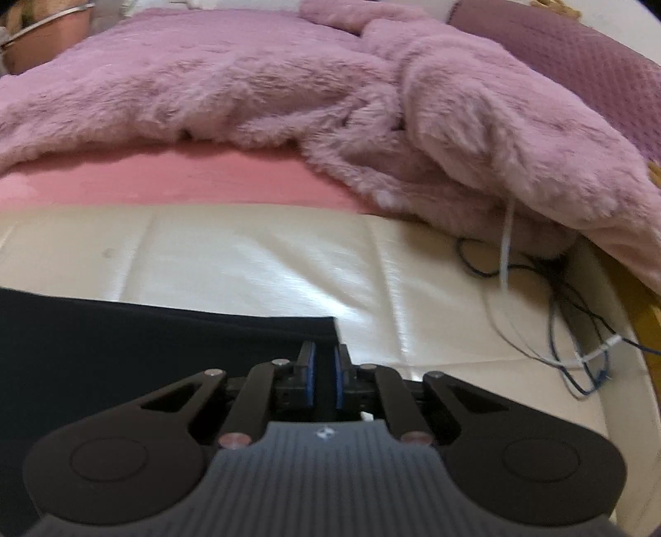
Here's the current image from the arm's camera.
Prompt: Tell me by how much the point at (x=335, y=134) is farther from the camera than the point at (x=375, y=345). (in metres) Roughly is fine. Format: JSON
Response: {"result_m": 0.09}

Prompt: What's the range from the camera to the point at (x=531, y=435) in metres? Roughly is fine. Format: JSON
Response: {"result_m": 0.05}

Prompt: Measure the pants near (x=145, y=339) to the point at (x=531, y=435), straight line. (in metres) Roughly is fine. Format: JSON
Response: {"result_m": 0.16}

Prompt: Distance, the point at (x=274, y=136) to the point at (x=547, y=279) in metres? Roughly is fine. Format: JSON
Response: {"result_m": 0.31}

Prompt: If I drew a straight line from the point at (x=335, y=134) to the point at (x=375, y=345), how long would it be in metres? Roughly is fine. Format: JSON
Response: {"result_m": 0.20}

